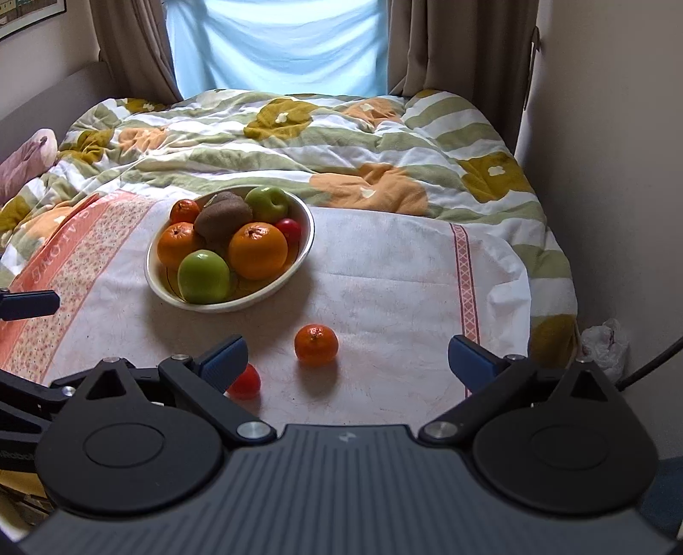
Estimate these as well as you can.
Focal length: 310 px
(1) Which one is more in the foreground, pixel (339, 457) or pixel (319, 335)?
Solution: pixel (339, 457)
(2) Between pixel (356, 238) and pixel (362, 466), which is further from where the shot was taken?
Solution: pixel (356, 238)
(3) Depth reading at pixel (362, 391)? Measure in cm. Just the number.
Solution: 24.9
(4) Pixel (121, 225) from pixel (99, 396), distance? Measure in cm. Just the number.
Solution: 45.1
(5) Depth to pixel (99, 396), please. Measure in cm. Just the number.
Solution: 6.2
